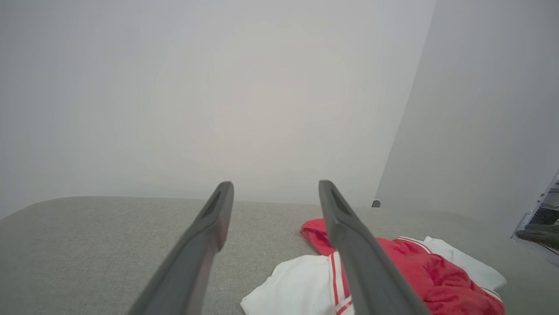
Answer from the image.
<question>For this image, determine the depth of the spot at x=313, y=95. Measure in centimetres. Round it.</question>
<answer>Around 58 centimetres.</answer>
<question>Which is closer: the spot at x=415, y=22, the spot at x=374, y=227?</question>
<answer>The spot at x=374, y=227.</answer>
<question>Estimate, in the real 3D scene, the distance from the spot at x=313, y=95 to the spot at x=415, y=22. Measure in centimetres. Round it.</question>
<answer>Around 34 centimetres.</answer>
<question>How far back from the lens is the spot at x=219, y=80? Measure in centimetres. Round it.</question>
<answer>Around 52 centimetres.</answer>
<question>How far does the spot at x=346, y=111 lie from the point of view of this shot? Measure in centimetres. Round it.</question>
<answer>Around 62 centimetres.</answer>
